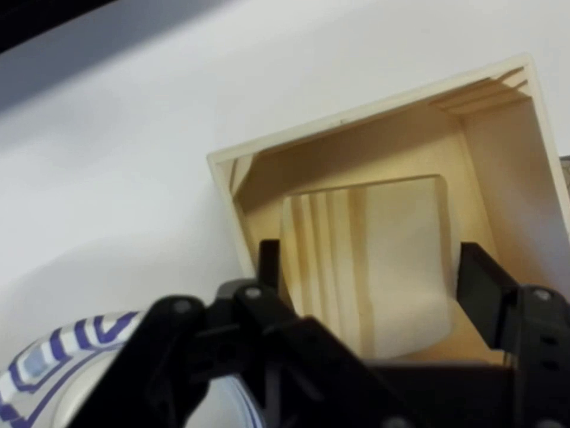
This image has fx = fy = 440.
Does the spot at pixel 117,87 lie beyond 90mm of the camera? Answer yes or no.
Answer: yes
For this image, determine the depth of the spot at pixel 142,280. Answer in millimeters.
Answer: It's roughly 218mm from the lens.
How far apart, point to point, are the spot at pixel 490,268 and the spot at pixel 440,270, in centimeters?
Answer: That's roughly 1.8cm.
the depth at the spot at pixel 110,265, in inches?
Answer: 8.5in or so.
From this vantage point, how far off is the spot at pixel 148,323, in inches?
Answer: Somewhere near 4.2in.
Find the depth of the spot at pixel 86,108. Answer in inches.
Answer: Around 8.2in.
